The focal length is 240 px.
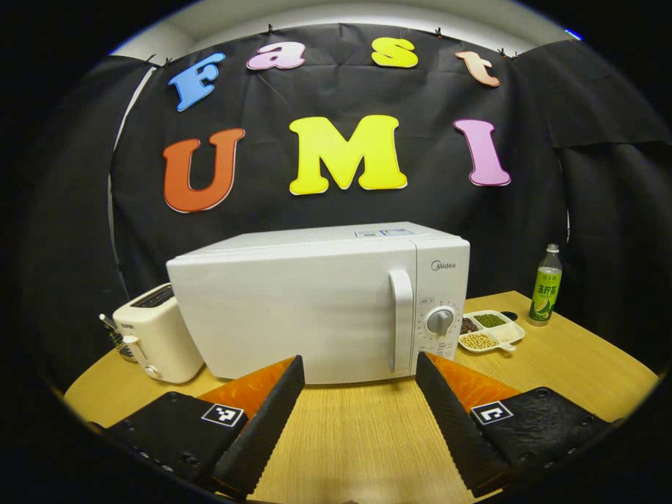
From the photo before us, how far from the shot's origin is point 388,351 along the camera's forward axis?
0.291m

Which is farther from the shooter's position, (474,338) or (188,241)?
(188,241)

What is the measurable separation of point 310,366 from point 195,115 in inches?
36.65

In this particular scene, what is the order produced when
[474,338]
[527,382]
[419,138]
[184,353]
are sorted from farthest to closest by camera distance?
[419,138] → [474,338] → [184,353] → [527,382]

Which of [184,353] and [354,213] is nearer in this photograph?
[184,353]

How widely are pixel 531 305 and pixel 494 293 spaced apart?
1.027 feet

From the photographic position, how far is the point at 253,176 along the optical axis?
0.645 meters

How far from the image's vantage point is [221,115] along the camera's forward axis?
1.978ft

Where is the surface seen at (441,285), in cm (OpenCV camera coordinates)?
(13.1, 4.8, 26.8)

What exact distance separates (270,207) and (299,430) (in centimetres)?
61.9

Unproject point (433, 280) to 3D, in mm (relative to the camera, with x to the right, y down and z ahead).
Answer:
(117, 39, 265)

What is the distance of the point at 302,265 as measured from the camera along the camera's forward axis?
0.257 m

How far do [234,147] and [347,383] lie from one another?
0.760 metres

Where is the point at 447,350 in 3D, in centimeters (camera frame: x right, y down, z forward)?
(16.4, 16.9, 29.5)

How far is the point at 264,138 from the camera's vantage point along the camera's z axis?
62.6cm

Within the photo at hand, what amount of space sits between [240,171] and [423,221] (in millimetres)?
582

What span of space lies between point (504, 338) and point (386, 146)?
2.138 ft

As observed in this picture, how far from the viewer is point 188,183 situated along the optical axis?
2.098 ft

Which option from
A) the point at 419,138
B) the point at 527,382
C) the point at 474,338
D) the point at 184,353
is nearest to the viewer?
the point at 527,382

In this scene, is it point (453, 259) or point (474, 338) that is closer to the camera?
point (453, 259)

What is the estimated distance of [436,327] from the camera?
0.280 meters

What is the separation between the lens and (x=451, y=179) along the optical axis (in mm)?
631

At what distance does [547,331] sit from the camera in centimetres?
33.7
